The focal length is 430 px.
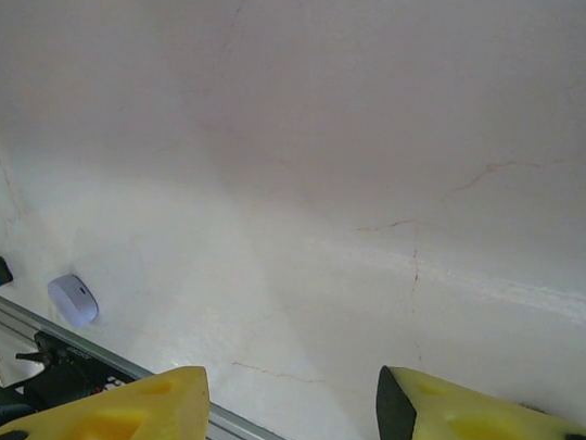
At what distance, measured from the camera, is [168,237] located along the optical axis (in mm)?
357

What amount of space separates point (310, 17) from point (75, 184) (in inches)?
11.32

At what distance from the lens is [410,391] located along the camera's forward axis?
0.249ft

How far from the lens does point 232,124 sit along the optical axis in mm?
280

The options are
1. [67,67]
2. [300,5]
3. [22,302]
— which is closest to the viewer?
[300,5]

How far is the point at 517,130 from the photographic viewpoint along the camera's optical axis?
196 mm

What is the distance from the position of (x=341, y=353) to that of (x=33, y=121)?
35.4 cm

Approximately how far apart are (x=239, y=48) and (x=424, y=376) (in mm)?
227

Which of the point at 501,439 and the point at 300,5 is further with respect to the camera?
the point at 300,5

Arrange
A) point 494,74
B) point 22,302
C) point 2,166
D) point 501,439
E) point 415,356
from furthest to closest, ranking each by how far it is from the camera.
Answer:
point 22,302, point 2,166, point 415,356, point 494,74, point 501,439

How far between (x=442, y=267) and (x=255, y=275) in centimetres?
13.8

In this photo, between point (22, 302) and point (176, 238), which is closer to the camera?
point (176, 238)

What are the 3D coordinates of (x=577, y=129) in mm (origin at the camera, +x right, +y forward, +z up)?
(122, 184, 39)

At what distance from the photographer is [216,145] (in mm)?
294

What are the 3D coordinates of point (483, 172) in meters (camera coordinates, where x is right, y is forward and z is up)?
(0.093, 0.210, 0.023)

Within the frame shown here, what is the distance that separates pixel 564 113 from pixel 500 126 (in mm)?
25

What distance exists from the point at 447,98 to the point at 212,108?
0.15 m

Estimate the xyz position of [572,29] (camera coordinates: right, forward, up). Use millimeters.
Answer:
(112, 173, 76)

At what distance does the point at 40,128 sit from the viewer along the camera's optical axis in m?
0.40

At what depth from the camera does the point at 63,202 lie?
42.7cm

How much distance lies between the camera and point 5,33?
376 mm

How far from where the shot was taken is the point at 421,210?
23.3 centimetres

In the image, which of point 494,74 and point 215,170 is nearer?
point 494,74
